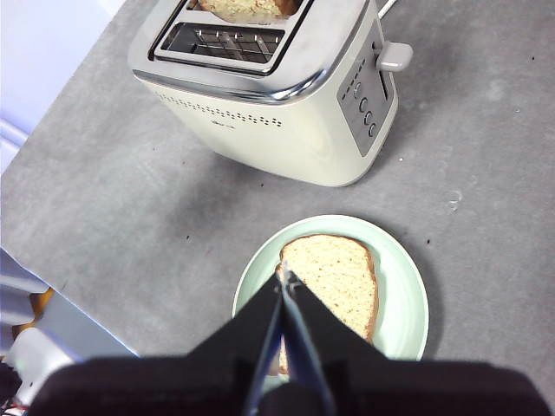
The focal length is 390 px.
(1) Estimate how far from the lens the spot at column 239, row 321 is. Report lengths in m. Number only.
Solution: 0.094
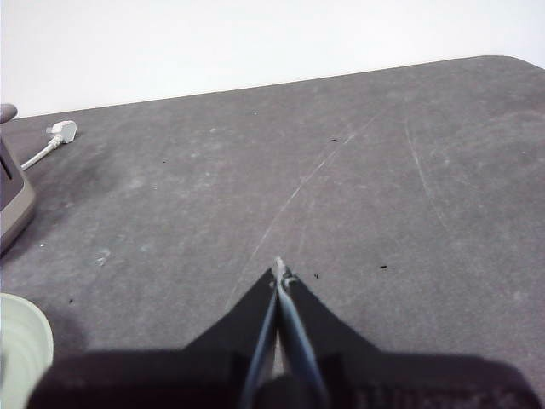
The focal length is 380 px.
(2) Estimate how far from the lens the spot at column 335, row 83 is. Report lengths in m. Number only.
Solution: 0.709
